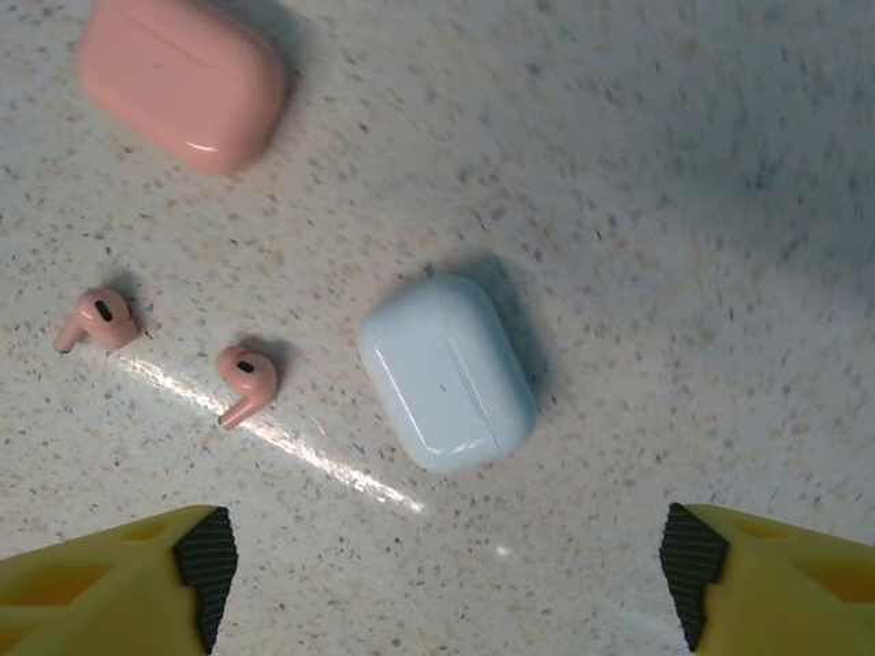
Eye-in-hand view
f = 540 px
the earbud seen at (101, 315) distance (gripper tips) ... 14.8cm
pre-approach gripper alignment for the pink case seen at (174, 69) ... left: 7.7cm / up: 7.3cm
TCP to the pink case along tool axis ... 10.0cm
